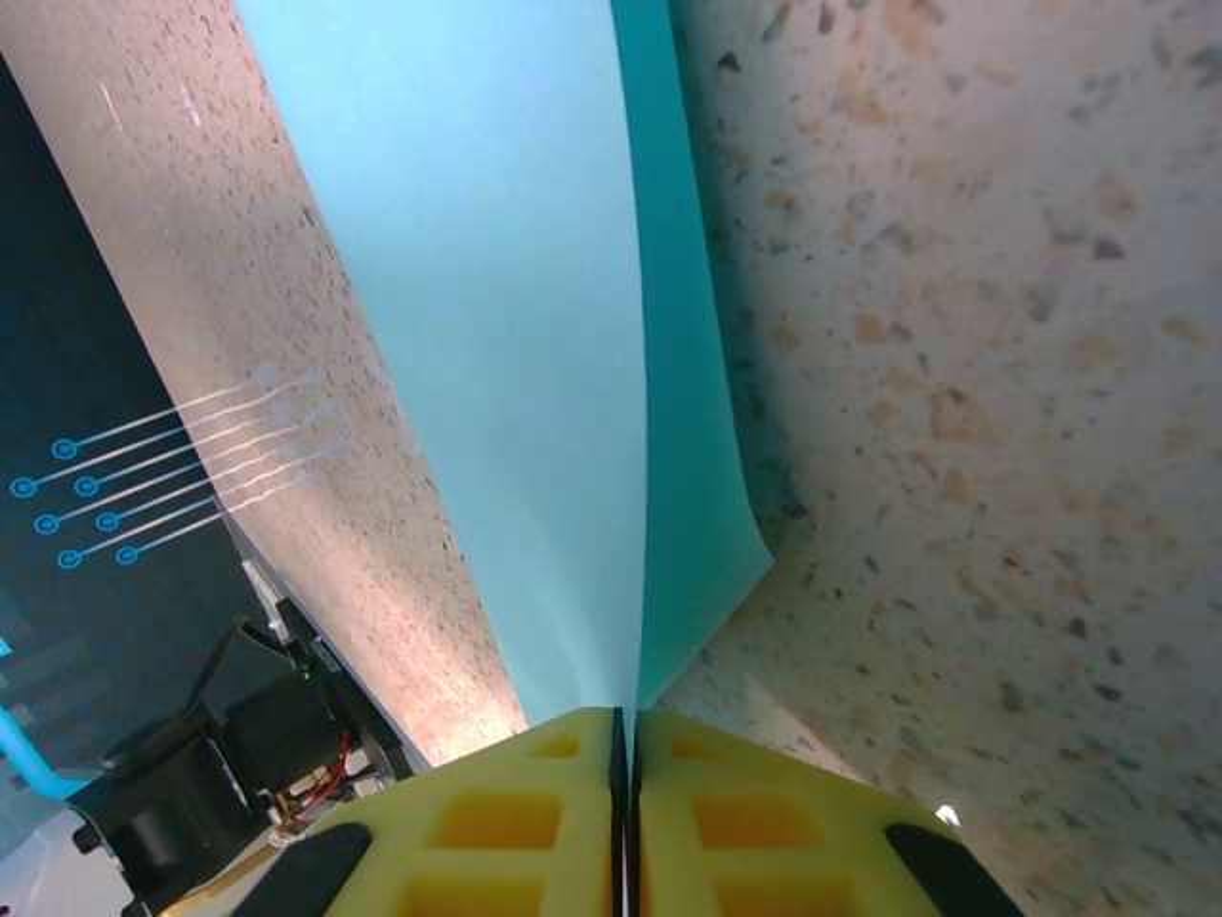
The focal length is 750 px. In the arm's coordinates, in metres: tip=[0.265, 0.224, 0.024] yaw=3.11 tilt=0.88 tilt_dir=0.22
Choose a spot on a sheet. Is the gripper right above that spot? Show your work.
Sheet: at (506, 287)
Where the gripper would land: (727, 664)
Gap right in the picture ≈ -0.038 m
Gap up in the picture ≈ 0.044 m
Picture right, in the arm's axes = (cos(yaw), sin(yaw)) = (cos(3.11), sin(3.11)) = (-1.000, 0.032)
Picture up, in the arm's axes = (-sin(yaw), cos(yaw)) = (-0.032, -1.000)
Move = gap right × picture right + gap up × picture up = -0.038 × (-1.000, 0.032) + 0.044 × (-0.032, -1.000) = (0.037, -0.045) m
Goal = tip + move = (0.265, 0.224) + (0.037, -0.045) = (0.302, 0.179) m
Distance to move = √(0.037² + (-0.045)²) = 0.058 m
Lined up (within 0.02 m)? 0.058 ≥ 0.02, so no
